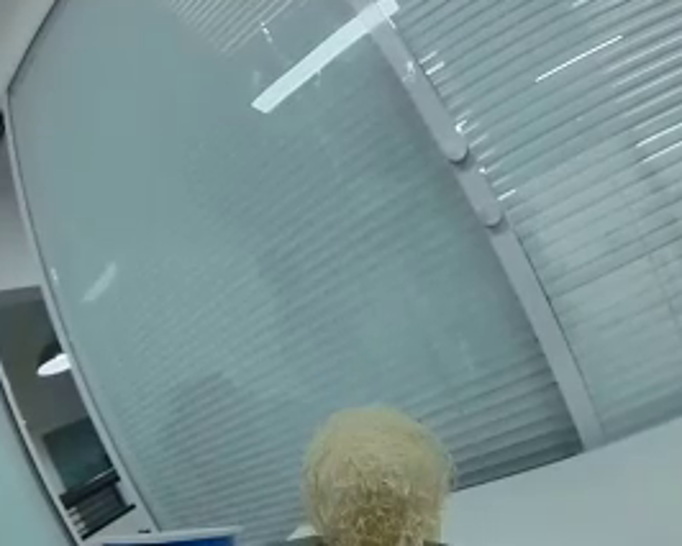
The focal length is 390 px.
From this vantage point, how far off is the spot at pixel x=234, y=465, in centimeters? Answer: Its depth is about 70.8 cm.
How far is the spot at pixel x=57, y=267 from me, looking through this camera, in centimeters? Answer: The camera is 94.8 cm from the spot at pixel x=57, y=267.
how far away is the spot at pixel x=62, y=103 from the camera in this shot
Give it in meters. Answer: It's 0.905 m away.
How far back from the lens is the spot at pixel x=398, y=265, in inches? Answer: Around 21.2 in.
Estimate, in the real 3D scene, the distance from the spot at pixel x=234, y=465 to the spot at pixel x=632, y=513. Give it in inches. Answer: About 27.1 in.
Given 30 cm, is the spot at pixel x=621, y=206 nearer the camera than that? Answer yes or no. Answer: No
